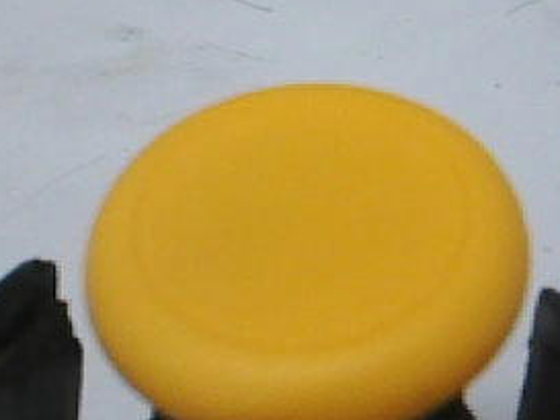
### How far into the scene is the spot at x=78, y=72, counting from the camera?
Roughly 22 centimeters.

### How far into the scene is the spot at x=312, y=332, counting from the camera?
Roughly 8 centimeters.

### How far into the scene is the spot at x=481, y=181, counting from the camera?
Roughly 9 centimeters.

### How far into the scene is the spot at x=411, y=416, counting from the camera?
Roughly 8 centimeters.

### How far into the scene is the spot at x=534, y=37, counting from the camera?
Roughly 22 centimeters.

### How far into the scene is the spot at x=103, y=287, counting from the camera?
Roughly 8 centimeters.

